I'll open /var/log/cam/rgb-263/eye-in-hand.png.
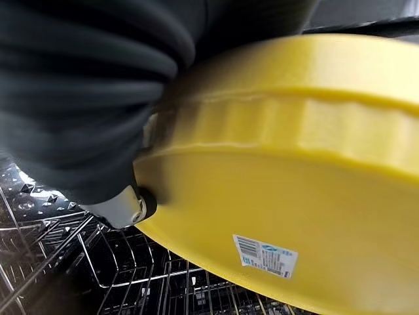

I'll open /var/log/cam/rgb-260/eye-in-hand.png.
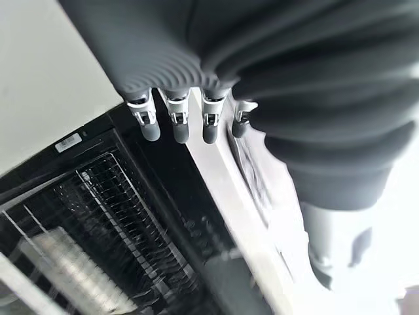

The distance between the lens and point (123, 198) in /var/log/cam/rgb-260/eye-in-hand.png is 16.7 inches.
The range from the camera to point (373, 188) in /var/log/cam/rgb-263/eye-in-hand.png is 2.8 inches.
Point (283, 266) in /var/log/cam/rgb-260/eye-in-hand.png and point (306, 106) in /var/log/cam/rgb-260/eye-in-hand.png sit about 15.3 inches from each other.
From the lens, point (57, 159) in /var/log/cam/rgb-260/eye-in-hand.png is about 14.8 inches away.
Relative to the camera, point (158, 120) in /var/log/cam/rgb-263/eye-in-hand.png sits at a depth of 3.0 inches.
